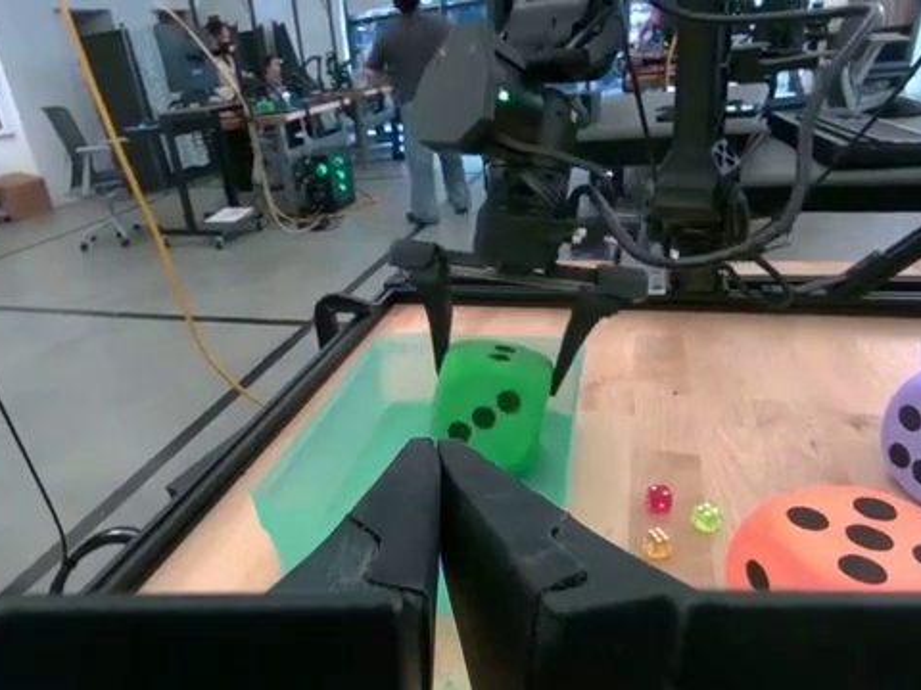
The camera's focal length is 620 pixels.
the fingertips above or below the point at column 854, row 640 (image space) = Above.
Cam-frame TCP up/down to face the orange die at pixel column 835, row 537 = Down.
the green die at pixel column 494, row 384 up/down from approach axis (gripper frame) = 116mm down.
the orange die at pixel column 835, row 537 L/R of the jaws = Right.
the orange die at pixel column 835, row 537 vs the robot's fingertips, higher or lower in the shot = Lower.
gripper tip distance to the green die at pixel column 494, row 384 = 338mm.
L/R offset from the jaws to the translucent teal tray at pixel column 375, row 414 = 14mm left.
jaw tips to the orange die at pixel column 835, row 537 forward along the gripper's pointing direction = 135mm.
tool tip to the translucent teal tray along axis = 395mm.
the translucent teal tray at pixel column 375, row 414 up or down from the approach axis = Down.
